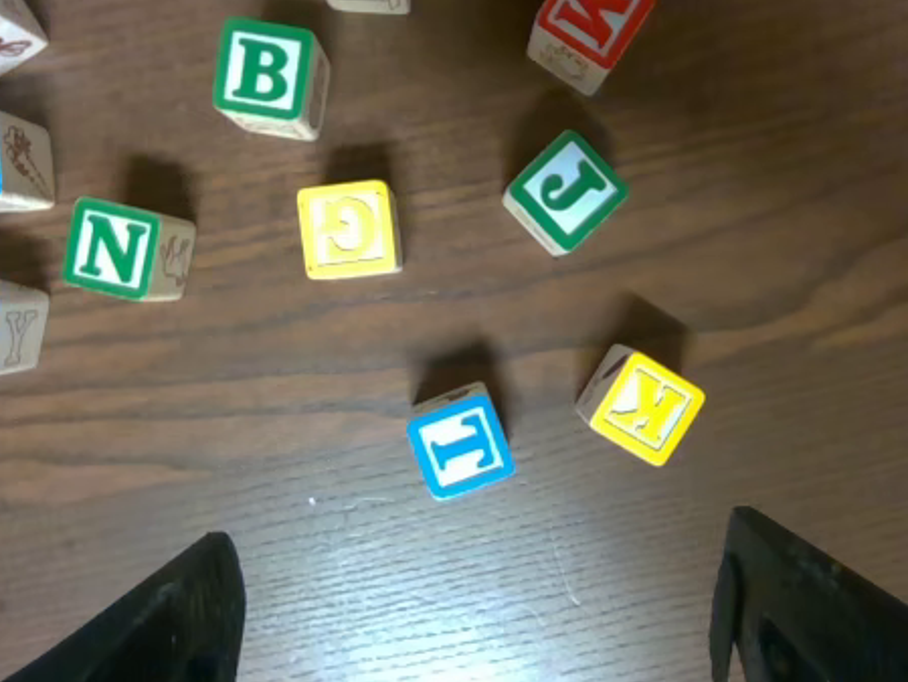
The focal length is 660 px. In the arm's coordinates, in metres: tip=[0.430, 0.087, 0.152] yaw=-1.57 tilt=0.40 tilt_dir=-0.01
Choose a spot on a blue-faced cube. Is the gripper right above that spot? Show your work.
Blue-faced cube: pixel (456, 428)
Where the gripper would land: (465, 434)
Offset right in the picture ≈ -0.003 m
Offset up in the picture ≈ 0.002 m
Picture right, in the arm's axes = (cos(yaw), sin(yaw)) = (cos(-1.57), sin(-1.57)) = (0.001, -1.000)
Picture up, in the arm's axes = (-sin(yaw), cos(yaw)) = (1.000, 0.001)
Move = offset right × picture right + offset up × picture up = -0.003 × (0.001, -1.000) + 0.002 × (1.000, 0.001) = (0.002, 0.003) m
Goal = tip + move = (0.430, 0.087) + (0.002, 0.003) = (0.432, 0.090) m
Distance to move = √(0.002² + 0.003²) = 0.004 m
Lined up (within 0.02 m)? 0.004 < 0.02, so yes
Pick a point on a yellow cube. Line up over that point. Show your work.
Yellow cube: pixel (346, 211)
Where the gripper would land: (465, 434)
Offset right in the picture ≈ -0.040 m
Offset up in the picture ≈ 0.074 m
Picture right, in the arm's axes = (cos(yaw), sin(yaw)) = (cos(-1.57), sin(-1.57)) = (0.001, -1.000)
Picture up, in the arm's axes = (-sin(yaw), cos(yaw)) = (1.000, 0.001)
Move = offset right × picture right + offset up × picture up = -0.040 × (0.001, -1.000) + 0.074 × (1.000, 0.001) = (0.074, 0.040) m
Goal = tip + move = (0.430, 0.087) + (0.074, 0.040) = (0.504, 0.127) m
Distance to move = √(0.074² + 0.040²) = 0.084 m
Lined up already (within 0.02 m)? 0.084 ≥ 0.02, so no
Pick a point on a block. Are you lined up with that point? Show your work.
Block: pixel (567, 191)
Where the gripper would land: (465, 434)
Offset right in the picture ≈ 0.033 m
Offset up in the picture ≈ 0.081 m
Picture right, in the arm's axes = (cos(yaw), sin(yaw)) = (cos(-1.57), sin(-1.57)) = (0.001, -1.000)
Picture up, in the arm's axes = (-sin(yaw), cos(yaw)) = (1.000, 0.001)
Move = offset right × picture right + offset up × picture up = 0.033 × (0.001, -1.000) + 0.081 × (1.000, 0.001) = (0.081, -0.033) m
Goal = tip + move = (0.430, 0.087) + (0.081, -0.033) = (0.511, 0.054) m
Distance to move = √(0.081² + (-0.033)²) = 0.087 m
Lined up (within 0.02 m)? 0.087 ≥ 0.02, so no
